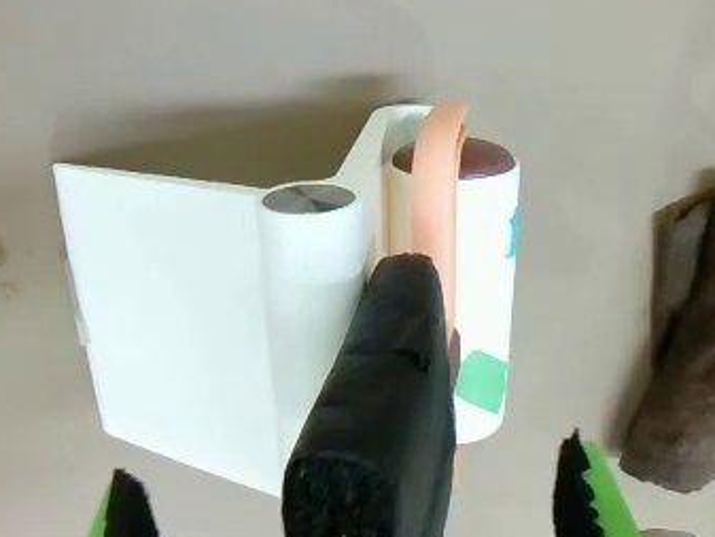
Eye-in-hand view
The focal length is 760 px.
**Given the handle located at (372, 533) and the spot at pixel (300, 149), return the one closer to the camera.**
The handle located at (372, 533).

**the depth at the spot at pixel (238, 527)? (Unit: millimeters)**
Approx. 317 millimeters.

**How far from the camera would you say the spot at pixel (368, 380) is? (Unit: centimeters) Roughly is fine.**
Approx. 13 centimeters.

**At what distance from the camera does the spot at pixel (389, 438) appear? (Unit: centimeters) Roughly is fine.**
Approx. 11 centimeters.

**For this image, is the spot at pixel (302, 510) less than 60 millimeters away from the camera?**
No.

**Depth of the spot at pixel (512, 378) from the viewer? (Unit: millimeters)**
Approx. 357 millimeters.

